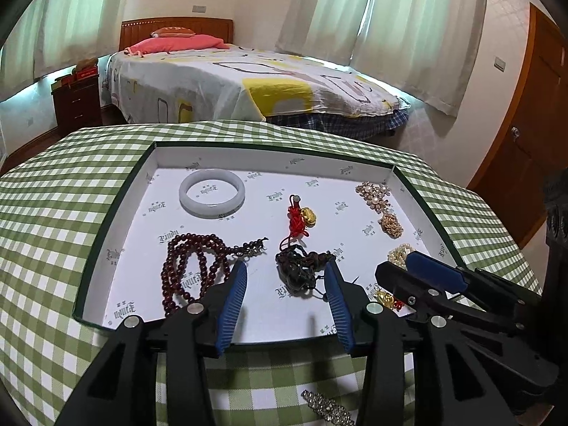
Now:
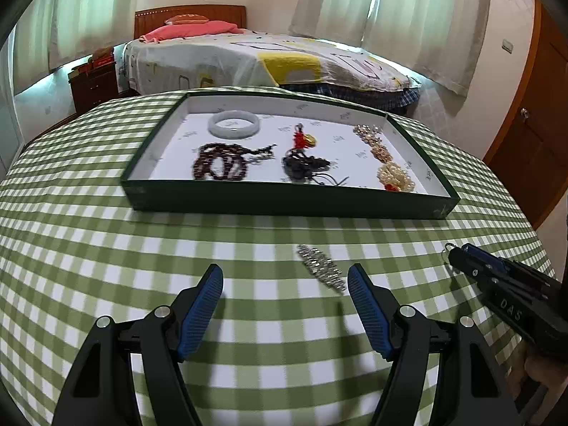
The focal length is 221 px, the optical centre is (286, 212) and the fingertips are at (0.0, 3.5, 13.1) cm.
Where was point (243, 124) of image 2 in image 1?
[224, 194]
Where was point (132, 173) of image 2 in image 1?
[86, 298]
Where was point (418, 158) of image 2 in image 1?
[429, 225]
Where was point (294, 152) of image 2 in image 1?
[290, 246]
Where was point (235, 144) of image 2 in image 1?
[214, 235]
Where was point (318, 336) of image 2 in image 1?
out of view
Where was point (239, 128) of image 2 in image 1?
[218, 204]
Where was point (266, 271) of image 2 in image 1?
[267, 419]
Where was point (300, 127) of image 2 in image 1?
[296, 200]
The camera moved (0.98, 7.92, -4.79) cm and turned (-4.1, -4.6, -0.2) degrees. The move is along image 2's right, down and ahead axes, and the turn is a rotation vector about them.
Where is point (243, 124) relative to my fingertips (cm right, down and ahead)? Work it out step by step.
In image 1: (224, 194)
Lens distortion: too large to triangulate
Depth by eye ≈ 28.0 cm
Right of the camera ≈ -5.7 cm
Down from the camera ≈ -12.0 cm
Offset = (right, down, depth) - fingertips = (-5.7, -12.0, 28.0) - (0.0, 3.5, 13.1) = (-5.7, -15.5, 14.9) cm
Is that point where the fingertips would close? no
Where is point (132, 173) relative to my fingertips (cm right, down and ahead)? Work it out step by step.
In image 1: (86, 298)
Lens distortion: too large to triangulate
Depth by eye ≈ 15.2 cm
Right of the camera ≈ -13.0 cm
Down from the camera ≈ -3.3 cm
Offset = (right, down, depth) - fingertips = (-13.0, -3.3, 15.2) - (0.0, 3.5, 13.1) = (-13.0, -6.8, 2.1) cm
Is that point where the fingertips would close? no
